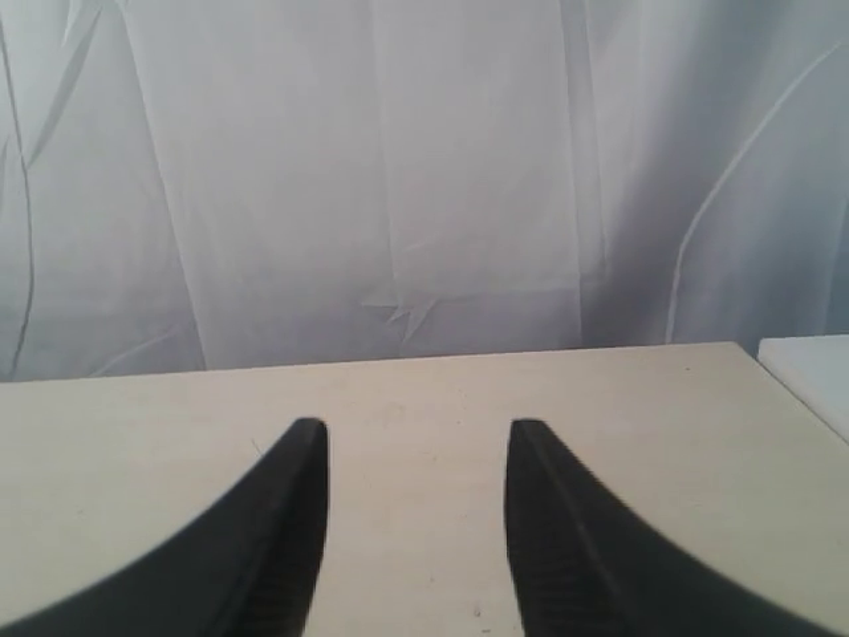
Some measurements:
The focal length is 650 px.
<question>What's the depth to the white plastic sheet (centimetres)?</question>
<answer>Roughly 72.2 centimetres.</answer>
